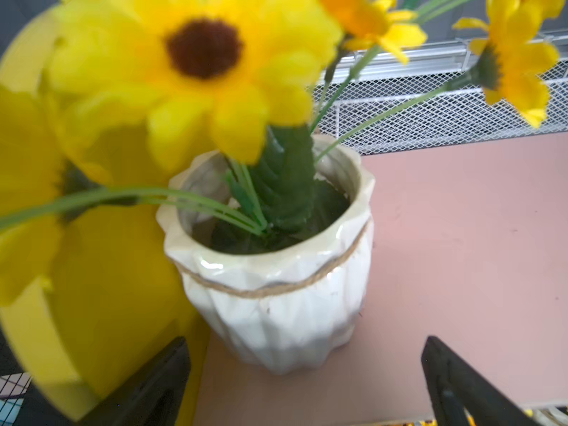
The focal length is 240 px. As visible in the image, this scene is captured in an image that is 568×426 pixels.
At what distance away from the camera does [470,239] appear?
0.505 ft

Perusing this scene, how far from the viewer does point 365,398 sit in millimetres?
106

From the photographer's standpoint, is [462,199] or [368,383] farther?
[462,199]

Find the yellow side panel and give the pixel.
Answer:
[110, 313]

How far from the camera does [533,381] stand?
9.9 cm

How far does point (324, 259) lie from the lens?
0.07 m

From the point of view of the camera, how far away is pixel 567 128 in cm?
24.9

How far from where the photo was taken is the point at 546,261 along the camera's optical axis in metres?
0.14

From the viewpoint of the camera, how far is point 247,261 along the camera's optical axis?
0.07m

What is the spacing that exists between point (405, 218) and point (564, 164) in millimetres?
163

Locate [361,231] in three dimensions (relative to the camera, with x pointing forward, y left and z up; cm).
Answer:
(8.5, -2.9, -0.7)

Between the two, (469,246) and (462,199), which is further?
(462,199)

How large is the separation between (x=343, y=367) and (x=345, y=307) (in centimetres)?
4.2

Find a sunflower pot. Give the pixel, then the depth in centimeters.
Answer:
[280, 313], 8.1 centimeters

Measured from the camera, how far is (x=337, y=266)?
0.262 feet

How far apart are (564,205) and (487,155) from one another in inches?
2.80

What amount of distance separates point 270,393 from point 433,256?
0.12 m

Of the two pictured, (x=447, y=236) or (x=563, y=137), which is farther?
(x=563, y=137)

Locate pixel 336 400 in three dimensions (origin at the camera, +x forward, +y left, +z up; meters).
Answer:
(0.108, -0.025, -0.081)
